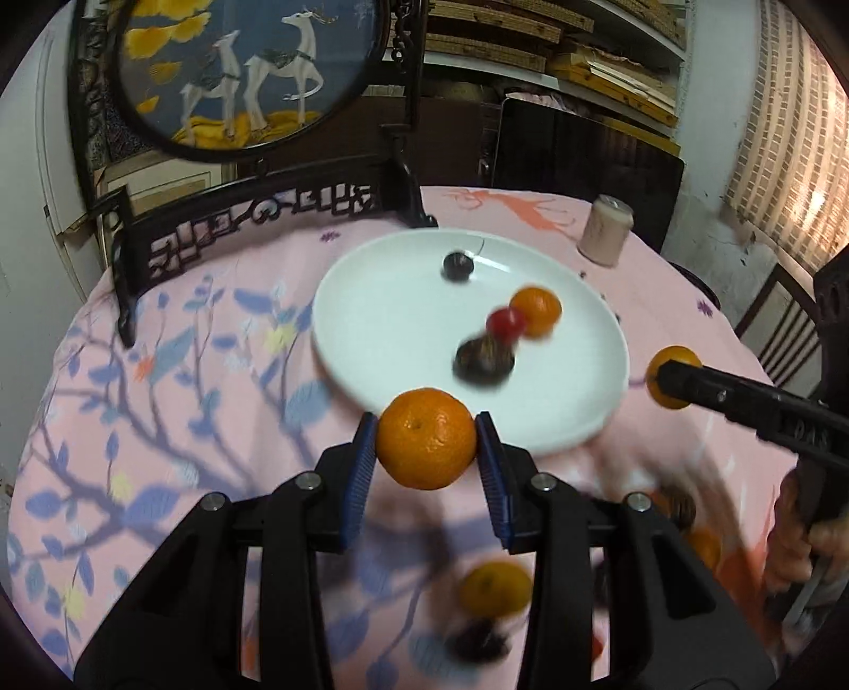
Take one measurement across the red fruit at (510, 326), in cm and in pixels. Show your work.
Actual size ~ 2.8 cm
Endpoints: (493, 312), (521, 335)
Size in the image = sqrt((521 - 493)**2 + (335 - 312)**2) = 36 px
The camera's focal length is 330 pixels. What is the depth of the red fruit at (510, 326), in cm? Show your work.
Distance = focal length * actual size / size in the image = 330 * 2.8 / 36 = 25.7 cm
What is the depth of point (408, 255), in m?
0.318
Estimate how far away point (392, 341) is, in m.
0.251
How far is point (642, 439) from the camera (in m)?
0.207
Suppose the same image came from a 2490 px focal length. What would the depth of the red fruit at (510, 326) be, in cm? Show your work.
Distance = focal length * actual size / size in the image = 2490 * 2.8 / 36 = 193.7 cm
